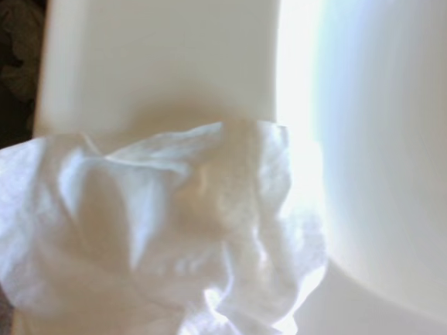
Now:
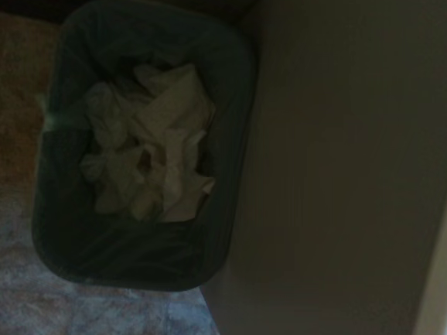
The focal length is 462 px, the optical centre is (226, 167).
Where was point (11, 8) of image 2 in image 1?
out of view
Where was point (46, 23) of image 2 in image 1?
out of view
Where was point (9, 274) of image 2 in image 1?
out of view
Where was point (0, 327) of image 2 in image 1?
out of view
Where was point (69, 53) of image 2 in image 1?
out of view
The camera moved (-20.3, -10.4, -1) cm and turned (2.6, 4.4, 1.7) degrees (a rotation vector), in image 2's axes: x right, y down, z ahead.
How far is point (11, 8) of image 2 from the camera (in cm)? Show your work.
In image 1: out of view, so can't triangulate
Estimated depth ≈ 92.8 cm
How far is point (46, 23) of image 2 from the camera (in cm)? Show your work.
In image 1: out of view, so can't triangulate
Estimated depth ≈ 96.4 cm
